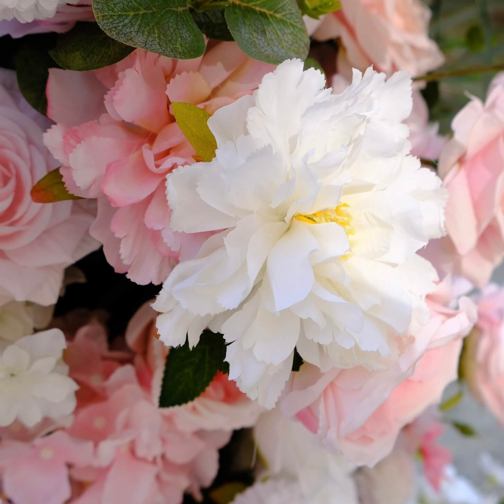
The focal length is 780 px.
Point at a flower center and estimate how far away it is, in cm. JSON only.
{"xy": [332, 217], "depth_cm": 31.5}
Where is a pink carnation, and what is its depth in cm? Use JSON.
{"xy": [139, 145], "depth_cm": 34.3}
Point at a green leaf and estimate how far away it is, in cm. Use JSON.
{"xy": [88, 48], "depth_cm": 34.5}
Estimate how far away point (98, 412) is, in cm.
42.8
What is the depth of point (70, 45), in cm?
34.7
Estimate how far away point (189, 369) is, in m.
0.372
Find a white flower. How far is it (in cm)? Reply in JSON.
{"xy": [305, 229], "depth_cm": 30.5}
